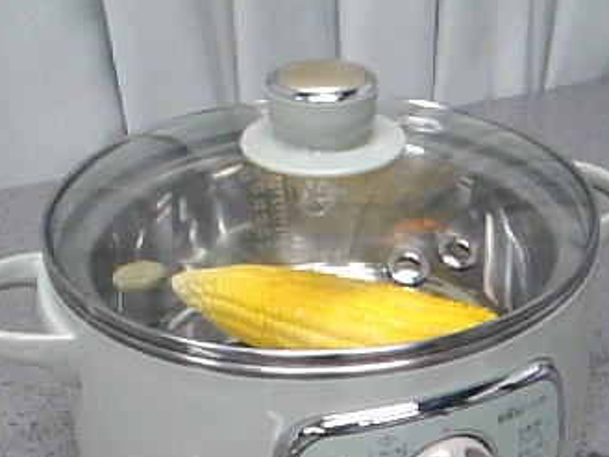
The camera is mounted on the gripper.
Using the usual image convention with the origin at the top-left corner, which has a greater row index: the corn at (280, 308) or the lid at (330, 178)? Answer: the corn
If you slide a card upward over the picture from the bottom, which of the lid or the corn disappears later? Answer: the lid
